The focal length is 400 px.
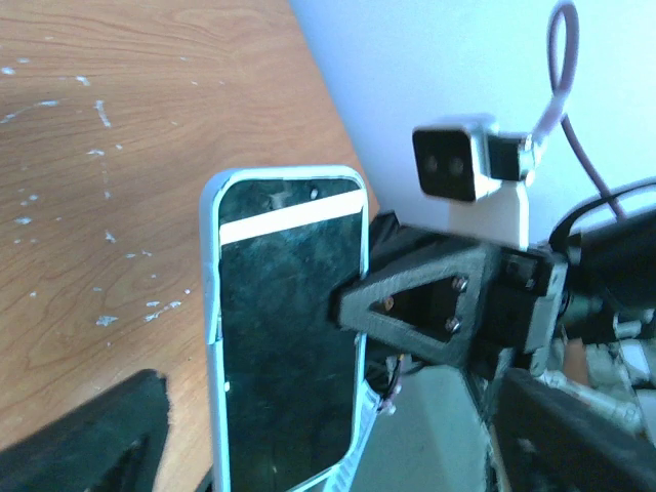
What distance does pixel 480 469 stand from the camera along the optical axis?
792 millimetres

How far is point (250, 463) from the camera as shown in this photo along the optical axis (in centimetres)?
16.8

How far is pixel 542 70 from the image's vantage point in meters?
0.566

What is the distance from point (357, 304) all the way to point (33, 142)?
0.212 m

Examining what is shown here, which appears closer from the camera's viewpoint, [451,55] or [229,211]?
[229,211]

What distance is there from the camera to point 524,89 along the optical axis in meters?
0.585

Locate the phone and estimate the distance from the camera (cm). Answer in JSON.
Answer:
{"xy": [292, 349], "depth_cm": 17.0}

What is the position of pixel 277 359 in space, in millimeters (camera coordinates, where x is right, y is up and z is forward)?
(-20, -46, 166)

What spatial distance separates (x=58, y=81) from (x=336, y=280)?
0.754 feet

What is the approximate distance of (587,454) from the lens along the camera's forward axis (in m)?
0.064

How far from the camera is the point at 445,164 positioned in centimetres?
21.5

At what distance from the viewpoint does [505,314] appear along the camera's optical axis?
19.7 centimetres

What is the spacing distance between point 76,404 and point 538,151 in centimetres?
27.8

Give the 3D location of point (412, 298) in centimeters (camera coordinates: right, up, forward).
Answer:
(4.8, -2.8, 22.0)

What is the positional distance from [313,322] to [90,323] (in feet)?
0.479

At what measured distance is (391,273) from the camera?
7.42 inches

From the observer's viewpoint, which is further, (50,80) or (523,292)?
(50,80)

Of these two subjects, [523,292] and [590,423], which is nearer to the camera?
[590,423]
